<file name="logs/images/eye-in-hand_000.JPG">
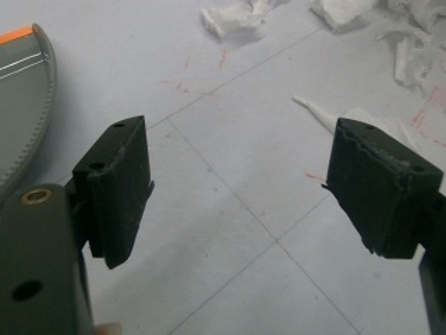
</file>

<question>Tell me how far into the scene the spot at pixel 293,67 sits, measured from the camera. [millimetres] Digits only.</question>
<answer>203</answer>
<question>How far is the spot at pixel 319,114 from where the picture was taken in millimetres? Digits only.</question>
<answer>183</answer>
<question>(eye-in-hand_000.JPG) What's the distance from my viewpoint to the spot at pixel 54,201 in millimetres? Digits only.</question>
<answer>74</answer>
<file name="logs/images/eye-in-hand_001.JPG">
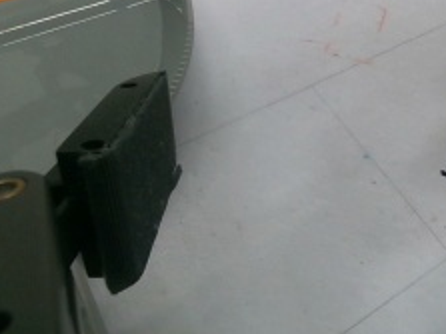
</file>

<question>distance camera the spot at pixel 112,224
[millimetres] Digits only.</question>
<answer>84</answer>
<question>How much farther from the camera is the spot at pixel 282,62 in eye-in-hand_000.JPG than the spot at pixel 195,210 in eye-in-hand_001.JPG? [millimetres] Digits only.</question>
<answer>36</answer>
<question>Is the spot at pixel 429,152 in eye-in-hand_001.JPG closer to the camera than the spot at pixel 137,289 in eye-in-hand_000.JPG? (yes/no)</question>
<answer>no</answer>
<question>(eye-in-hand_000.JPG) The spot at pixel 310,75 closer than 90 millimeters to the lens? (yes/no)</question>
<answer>no</answer>
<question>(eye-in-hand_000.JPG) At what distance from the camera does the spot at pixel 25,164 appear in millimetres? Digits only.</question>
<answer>132</answer>
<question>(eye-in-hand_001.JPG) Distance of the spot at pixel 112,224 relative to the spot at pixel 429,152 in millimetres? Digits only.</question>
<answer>141</answer>
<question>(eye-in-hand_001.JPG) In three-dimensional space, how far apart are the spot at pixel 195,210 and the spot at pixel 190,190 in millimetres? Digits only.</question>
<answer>9</answer>
